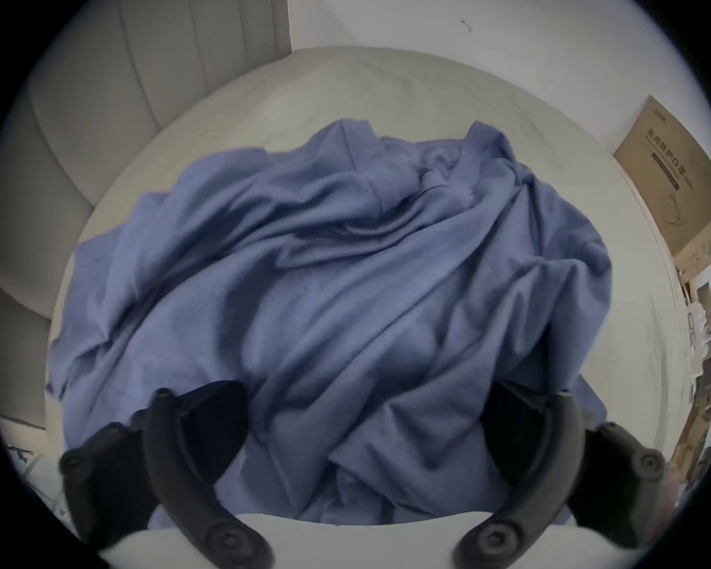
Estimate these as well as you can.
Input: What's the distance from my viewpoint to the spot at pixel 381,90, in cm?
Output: ~18.4 centimeters
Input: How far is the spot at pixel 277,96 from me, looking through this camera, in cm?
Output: ~18.4 centimeters
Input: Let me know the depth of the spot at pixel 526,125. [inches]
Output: ~7.3 inches
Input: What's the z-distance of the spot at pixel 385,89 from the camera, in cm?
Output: ~18.4 centimeters
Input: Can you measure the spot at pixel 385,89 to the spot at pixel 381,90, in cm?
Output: ~0.5 centimeters
